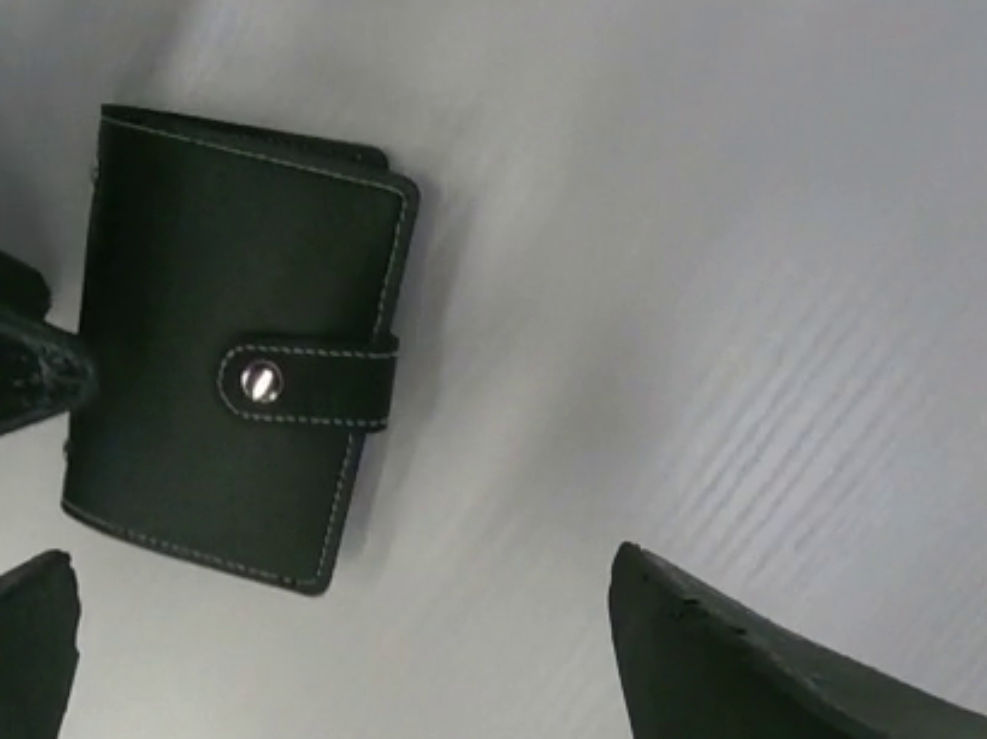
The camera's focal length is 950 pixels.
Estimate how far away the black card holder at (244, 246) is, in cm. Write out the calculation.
Real span ≈ 10.6 cm
Edge pixels: (205, 564), (264, 130)
Span in the image = √((264 - 205)² + (564 - 130)²) = 438 px
Depth = focal length × real span / span in the image = 950 × 10.6 / 438 = 23.0 cm
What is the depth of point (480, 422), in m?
0.234
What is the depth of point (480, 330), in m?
0.229
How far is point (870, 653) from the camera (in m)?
0.227
